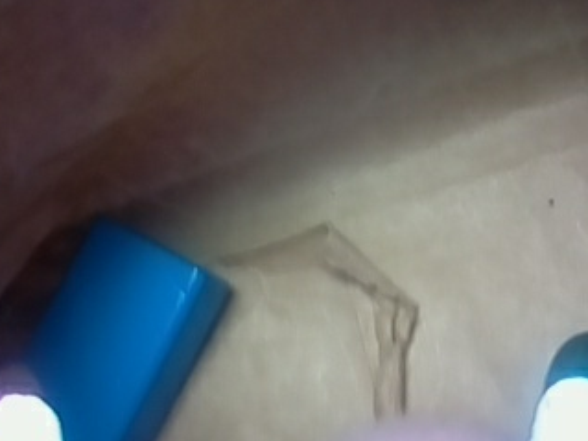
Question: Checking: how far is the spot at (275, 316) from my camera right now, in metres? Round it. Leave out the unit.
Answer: 0.14

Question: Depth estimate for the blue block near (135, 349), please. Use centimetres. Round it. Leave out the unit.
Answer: 13

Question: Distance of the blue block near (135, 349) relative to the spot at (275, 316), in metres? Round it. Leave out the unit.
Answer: 0.03

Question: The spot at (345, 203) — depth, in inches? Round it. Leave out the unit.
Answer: 6

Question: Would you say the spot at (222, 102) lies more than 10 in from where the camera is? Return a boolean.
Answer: False

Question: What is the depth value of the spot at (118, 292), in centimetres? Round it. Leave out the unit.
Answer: 13

